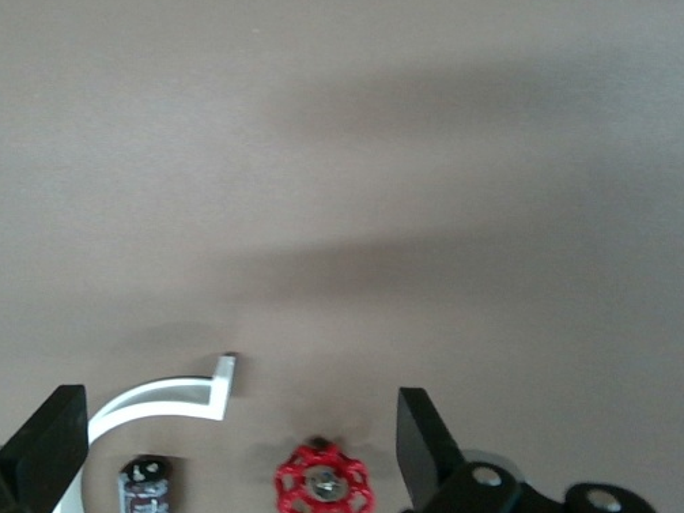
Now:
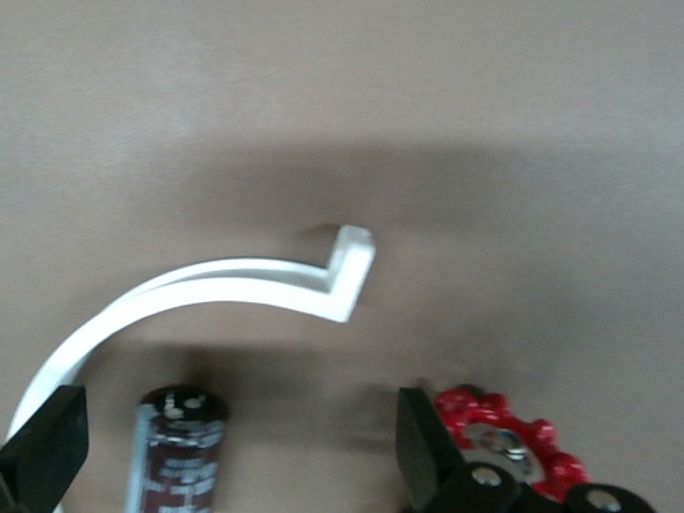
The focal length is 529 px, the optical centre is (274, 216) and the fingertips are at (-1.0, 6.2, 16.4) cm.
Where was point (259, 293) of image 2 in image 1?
[170, 408]
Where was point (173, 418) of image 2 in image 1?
[137, 481]
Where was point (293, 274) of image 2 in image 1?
[195, 387]
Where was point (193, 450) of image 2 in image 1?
[150, 498]
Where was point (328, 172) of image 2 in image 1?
[207, 322]
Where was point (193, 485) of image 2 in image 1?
out of view
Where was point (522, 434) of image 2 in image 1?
[340, 471]
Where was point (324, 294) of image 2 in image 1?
[206, 405]
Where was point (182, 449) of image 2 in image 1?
[144, 499]
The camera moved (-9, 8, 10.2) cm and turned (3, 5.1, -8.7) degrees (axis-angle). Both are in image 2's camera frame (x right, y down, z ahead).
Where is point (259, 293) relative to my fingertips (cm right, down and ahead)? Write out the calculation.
In image 1: (170, 408)
Lens distortion: small
Without the rotation = (170, 408) rotated by (-3, -5.1, 8.7) degrees = (86, 423)
Parallax in x = 86 - 259 = -173 px
Pixels from centre = 86 - 274 = -188 px
Depth = (focal length * move right - pixels from centre * move ahead) / parallax = (529 * (-9) - (-188) * 10.2) / (-173) = (-4761 - (-1917.6)) / (-173) = -2843.4 / (-173) = 16.4 cm
Right of the camera = (x - centre x) * depth / focal length = (259 - 274) * 16.4 / 529 = -0.5 cm
Down from the camera = (y - centre y) * depth / focal length = (293 - 216) * 16.4 / 529 = 2.4 cm
From the fingertips = (right, down, depth) - fingertips = (-0.5, 2.4, 16.4) - (-1.0, 6.2, 16.4) = (0.5, -3.8, 0.0) cm
If I closed now, would that point be between the fingertips? no
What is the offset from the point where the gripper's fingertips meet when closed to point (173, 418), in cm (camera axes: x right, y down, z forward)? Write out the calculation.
In image 1: (137, 481)
Lens distortion: small
Without the rotation = (137, 481) rotated by (-3, -5.1, 8.7) degrees = (37, 496)
Parallax in x = 37 - 173 = -136 px
Pixels from centre = 37 - 274 = -237 px
Depth = (focal length * move right - pixels from centre * move ahead) / parallax = (529 * (-9) - (-237) * 10.2) / (-136) = (-4761 - (-2417.4)) / (-136) = -2343.6 / (-136) = 17.2 cm
Right of the camera = (x - centre x) * depth / focal length = (173 - 274) * 17.2 / 529 = -3.3 cm
Down from the camera = (y - centre y) * depth / focal length = (418 - 216) * 17.2 / 529 = 6.6 cm
From the fingertips = (right, down, depth) - fingertips = (-3.3, 6.6, 17.2) - (-1.0, 6.2, 16.4) = (-2.3, 0.4, 0.8) cm
If I closed now, would that point be between the fingertips? maybe
